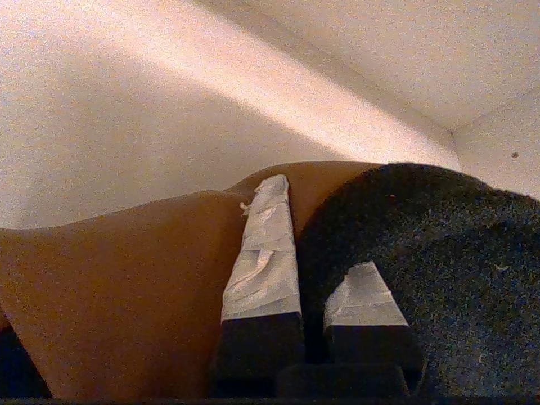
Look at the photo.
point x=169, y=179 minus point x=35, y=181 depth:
68 millimeters.
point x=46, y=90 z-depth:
295 millimeters.
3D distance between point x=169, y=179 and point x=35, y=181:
106 millimeters.
